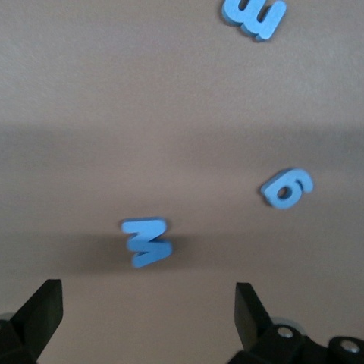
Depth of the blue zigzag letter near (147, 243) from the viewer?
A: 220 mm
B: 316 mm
A: 220 mm
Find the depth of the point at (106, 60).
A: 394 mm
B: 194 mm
B: 194 mm
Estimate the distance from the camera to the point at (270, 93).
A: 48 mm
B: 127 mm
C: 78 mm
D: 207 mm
D: 207 mm
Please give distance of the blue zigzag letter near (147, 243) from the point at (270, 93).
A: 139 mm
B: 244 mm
A: 139 mm
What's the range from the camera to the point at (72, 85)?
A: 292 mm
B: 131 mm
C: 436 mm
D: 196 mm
D: 196 mm
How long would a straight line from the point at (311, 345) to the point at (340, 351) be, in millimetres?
13 mm.
